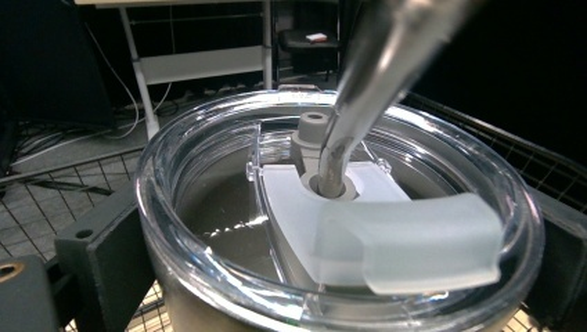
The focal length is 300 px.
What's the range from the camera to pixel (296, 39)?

1.85 metres

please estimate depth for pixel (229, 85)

2.01 metres

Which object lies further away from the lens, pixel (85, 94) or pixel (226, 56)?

pixel (226, 56)

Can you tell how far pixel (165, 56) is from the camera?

1.60 metres

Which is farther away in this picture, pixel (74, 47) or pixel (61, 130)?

pixel (61, 130)

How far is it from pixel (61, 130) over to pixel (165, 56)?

0.71 metres

